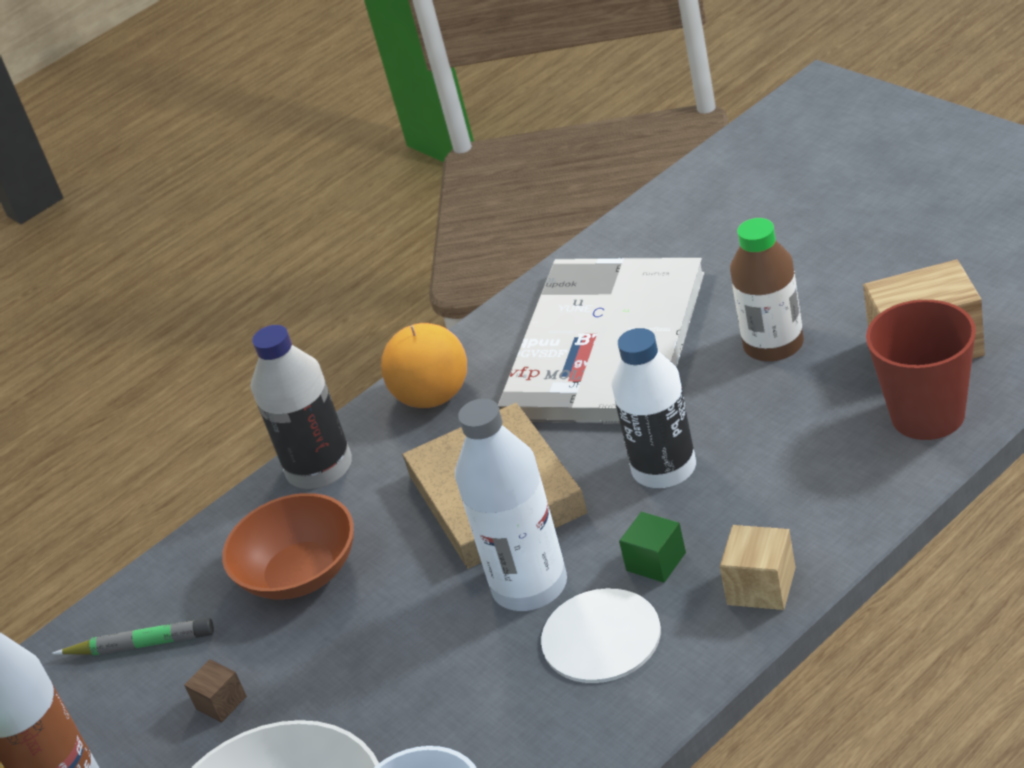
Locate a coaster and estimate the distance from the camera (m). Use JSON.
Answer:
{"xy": [600, 635], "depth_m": 1.376}

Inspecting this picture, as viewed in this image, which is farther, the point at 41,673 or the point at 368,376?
the point at 368,376

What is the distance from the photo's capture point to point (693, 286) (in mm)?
1663

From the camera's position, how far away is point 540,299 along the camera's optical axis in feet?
5.538

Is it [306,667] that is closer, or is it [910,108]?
[306,667]

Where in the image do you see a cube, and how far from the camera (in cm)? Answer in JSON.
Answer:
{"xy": [215, 690], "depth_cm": 138.2}

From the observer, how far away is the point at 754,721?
8.081 feet

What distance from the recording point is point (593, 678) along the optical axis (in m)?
1.345

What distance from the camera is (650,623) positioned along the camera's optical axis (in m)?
1.375

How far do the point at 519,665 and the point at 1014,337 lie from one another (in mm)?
511

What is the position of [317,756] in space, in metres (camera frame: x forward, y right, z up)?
(1.324, -0.140, -0.268)

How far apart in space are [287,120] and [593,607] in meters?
2.725

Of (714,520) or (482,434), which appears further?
(714,520)

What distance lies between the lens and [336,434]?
1566 mm

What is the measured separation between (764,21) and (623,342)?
257.6 centimetres

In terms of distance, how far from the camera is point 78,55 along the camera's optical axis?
441.8 centimetres

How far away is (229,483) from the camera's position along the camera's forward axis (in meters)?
3.075

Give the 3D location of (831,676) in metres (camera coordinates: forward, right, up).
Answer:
(2.494, 0.434, -0.397)

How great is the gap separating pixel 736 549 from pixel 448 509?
25.1 cm
